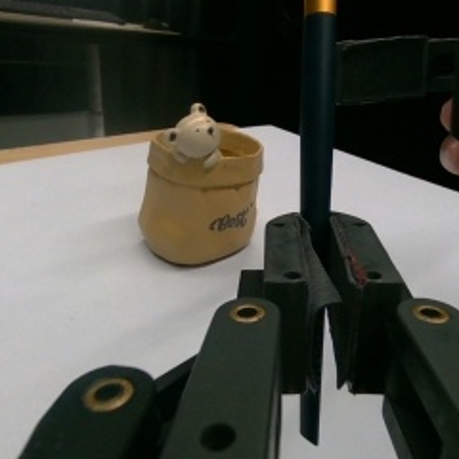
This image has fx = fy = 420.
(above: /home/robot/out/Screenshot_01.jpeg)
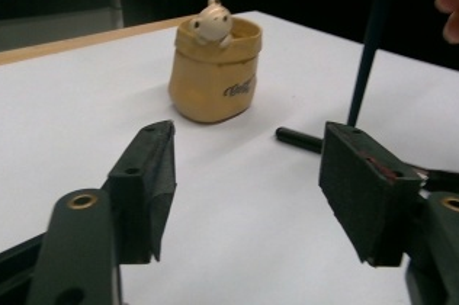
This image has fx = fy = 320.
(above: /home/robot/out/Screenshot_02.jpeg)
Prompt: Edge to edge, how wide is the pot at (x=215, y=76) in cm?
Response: 7.3

